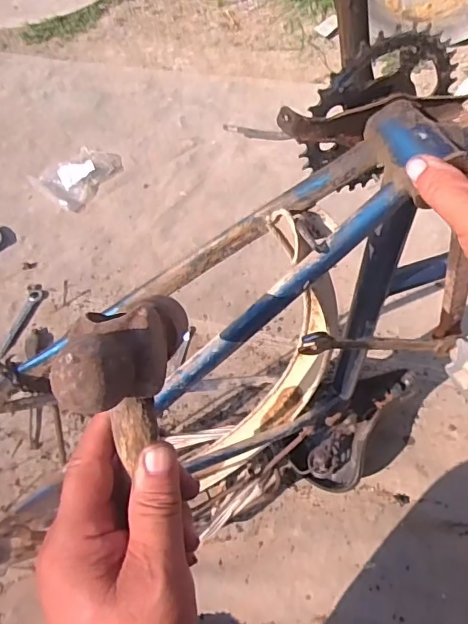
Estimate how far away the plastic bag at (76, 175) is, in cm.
120.7
